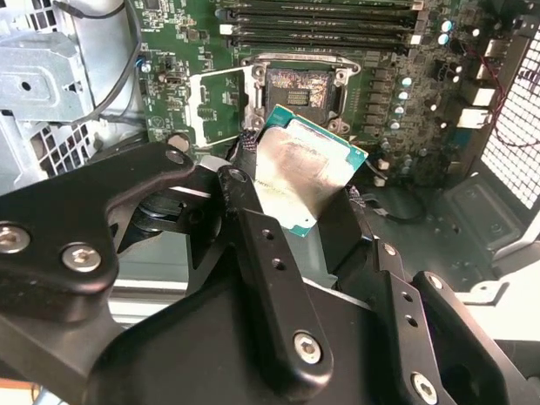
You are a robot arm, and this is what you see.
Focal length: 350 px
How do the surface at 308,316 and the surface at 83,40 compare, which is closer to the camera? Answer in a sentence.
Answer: It looks like the surface at 308,316 is nearer.
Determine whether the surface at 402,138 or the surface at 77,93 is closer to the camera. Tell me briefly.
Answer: Should be the surface at 77,93.
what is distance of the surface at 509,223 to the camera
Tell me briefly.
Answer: Estimated at 24.8 cm.
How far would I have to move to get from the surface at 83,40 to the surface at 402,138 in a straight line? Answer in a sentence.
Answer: It's about 30.4 cm.
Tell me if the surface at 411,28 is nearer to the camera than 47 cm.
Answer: yes
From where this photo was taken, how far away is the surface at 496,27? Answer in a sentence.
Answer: Its depth is about 26.3 cm.
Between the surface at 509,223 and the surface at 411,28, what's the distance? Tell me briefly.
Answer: Best guess: 16.5 cm.
